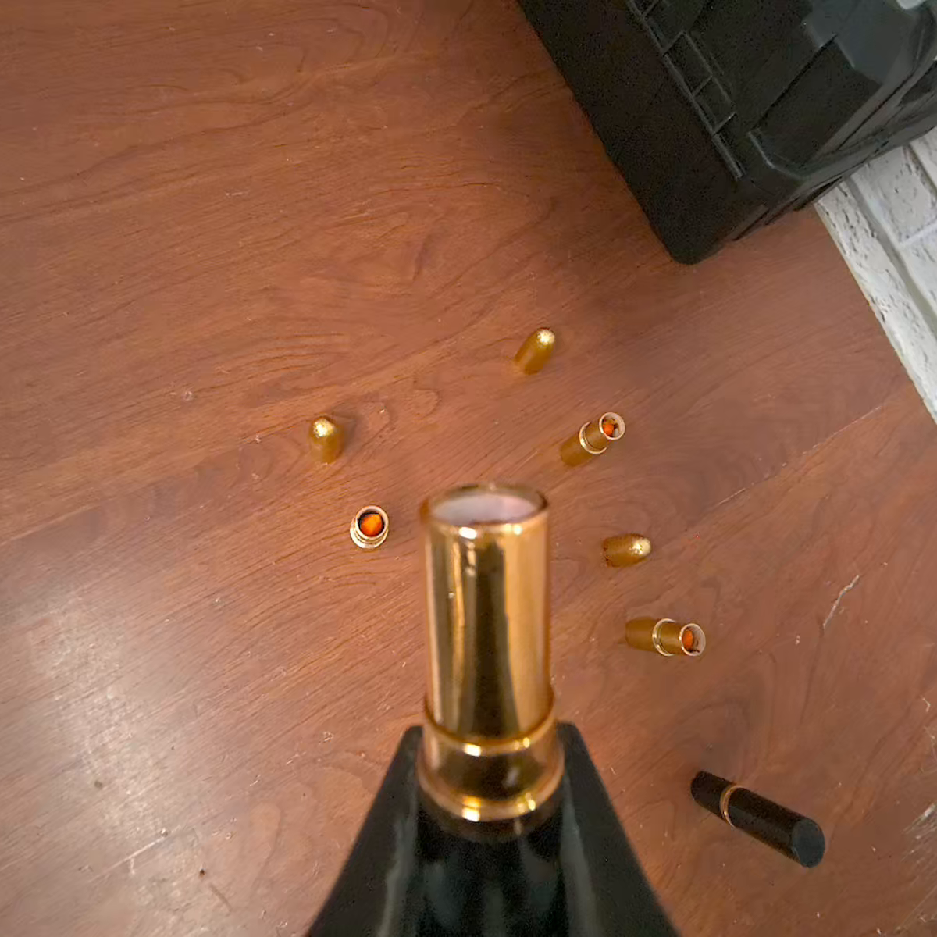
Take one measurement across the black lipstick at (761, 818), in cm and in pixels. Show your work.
Real span: about 7.8 cm
Edge pixels: (691, 782), (824, 851)
Span in pixels = sqrt((824 - 691)^2 + (851 - 782)^2) = 150 px
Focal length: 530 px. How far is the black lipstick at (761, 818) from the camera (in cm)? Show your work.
Depth = focal length * real span / span in pixels = 530 * 7.8 / 150 = 27.6 cm
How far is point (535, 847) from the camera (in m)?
0.07
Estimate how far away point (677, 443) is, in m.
0.38
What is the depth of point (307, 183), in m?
0.35
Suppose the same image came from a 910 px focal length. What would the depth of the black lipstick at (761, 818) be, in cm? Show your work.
Depth = focal length * real span / span in pixels = 910 * 7.8 / 150 = 47.3 cm
